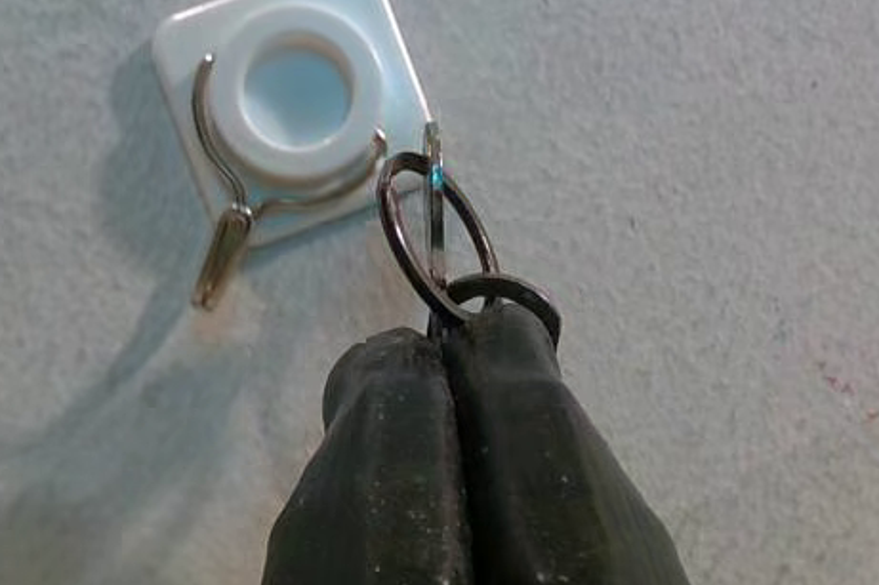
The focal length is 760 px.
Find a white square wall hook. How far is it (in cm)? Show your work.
Position in the image: (292, 88)
Edge pixels: (189, 160), (416, 77)
Span in pixels = √((416 − 189)² + (160 − 77)²) = 242 px
Actual span ≈ 4.4 cm
Depth = focal length × actual span / span in pixels = 760 × 4.4 / 242 = 13.8 cm
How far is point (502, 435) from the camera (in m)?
0.069
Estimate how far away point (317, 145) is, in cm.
13.5
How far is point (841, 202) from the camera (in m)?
0.150
